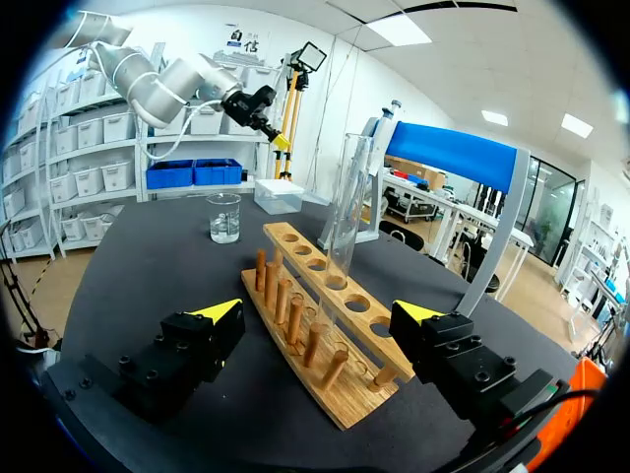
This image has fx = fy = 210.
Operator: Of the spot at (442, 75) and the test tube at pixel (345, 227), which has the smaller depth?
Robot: The test tube at pixel (345, 227)
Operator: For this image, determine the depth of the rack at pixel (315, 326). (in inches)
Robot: Approximately 6 inches
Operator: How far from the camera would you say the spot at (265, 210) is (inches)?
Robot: Approximately 22 inches
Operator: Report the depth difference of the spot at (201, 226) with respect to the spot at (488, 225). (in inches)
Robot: Approximately -31 inches
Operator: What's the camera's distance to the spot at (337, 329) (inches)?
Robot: Approximately 8 inches
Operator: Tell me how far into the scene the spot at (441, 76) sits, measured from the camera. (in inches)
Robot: Approximately 88 inches
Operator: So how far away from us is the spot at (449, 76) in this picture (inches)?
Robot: Approximately 83 inches
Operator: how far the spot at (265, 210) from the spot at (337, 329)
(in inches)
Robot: Approximately 16 inches
